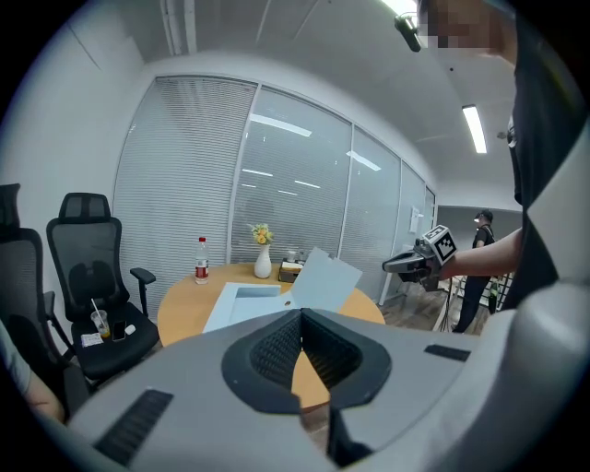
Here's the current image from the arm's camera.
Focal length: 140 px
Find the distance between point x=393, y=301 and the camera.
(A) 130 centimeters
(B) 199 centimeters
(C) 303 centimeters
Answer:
B
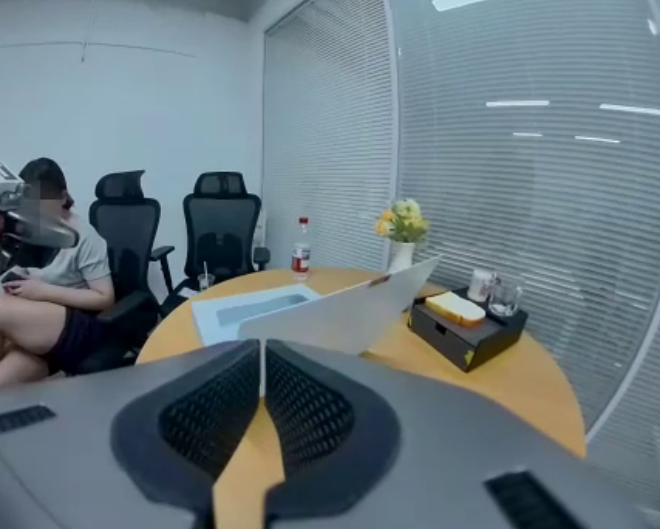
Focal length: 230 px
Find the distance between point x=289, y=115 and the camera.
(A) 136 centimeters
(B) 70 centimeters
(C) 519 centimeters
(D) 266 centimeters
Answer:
A
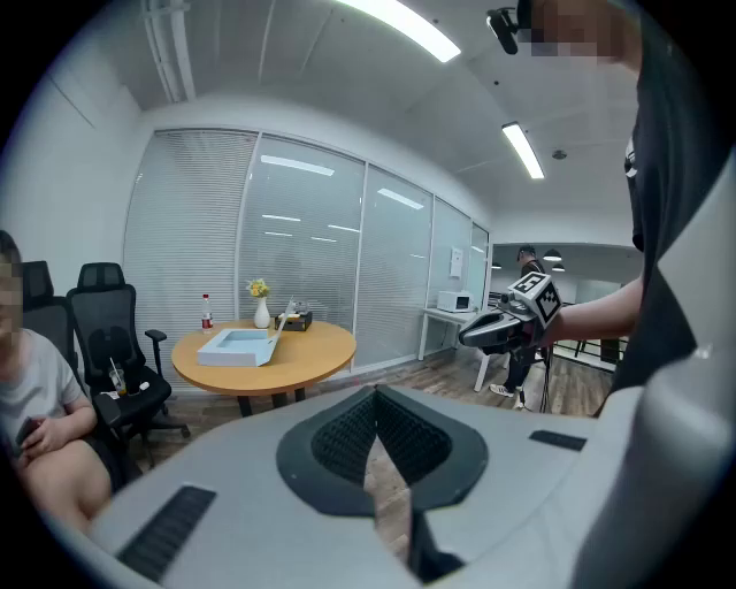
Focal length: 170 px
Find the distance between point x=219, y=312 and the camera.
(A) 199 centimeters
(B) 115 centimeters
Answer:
B
